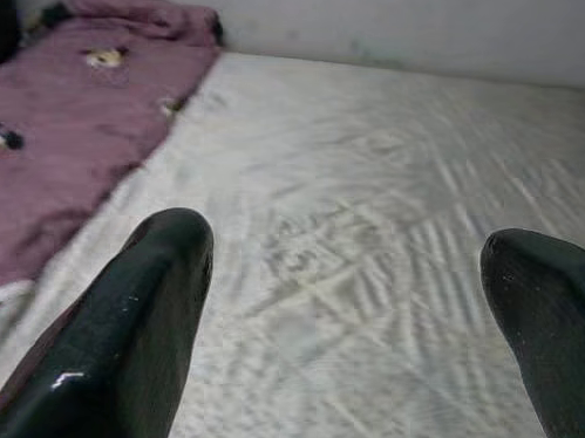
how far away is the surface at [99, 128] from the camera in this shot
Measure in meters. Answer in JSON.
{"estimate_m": 0.870}
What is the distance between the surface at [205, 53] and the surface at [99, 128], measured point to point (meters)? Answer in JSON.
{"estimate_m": 0.481}
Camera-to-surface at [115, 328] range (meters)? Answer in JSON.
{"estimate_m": 0.062}
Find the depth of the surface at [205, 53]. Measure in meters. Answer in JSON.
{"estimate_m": 1.250}
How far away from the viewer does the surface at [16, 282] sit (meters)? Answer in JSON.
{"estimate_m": 0.553}
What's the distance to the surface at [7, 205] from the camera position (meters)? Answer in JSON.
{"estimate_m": 0.662}
